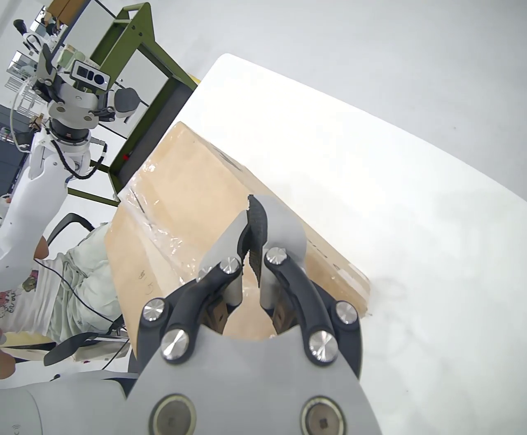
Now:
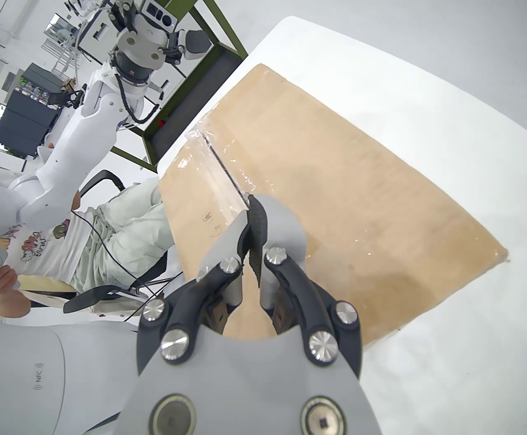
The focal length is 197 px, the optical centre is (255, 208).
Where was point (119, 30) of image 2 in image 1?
[48, 101]
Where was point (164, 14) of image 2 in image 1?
[95, 74]
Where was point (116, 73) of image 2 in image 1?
[52, 139]
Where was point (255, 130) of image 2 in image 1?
[176, 188]
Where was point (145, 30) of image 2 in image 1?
[72, 97]
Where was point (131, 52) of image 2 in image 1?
[63, 118]
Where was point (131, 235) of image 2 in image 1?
[102, 278]
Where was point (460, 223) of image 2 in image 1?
[332, 283]
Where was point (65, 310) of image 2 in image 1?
[45, 363]
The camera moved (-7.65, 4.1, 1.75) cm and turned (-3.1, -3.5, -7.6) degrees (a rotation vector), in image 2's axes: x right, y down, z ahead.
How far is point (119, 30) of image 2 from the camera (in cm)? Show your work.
In image 1: (48, 101)
Lens distortion: too large to triangulate
Depth ≈ 26.5 cm
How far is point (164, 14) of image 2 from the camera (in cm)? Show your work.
In image 1: (95, 74)
Lens distortion: too large to triangulate
Depth ≈ 32.6 cm
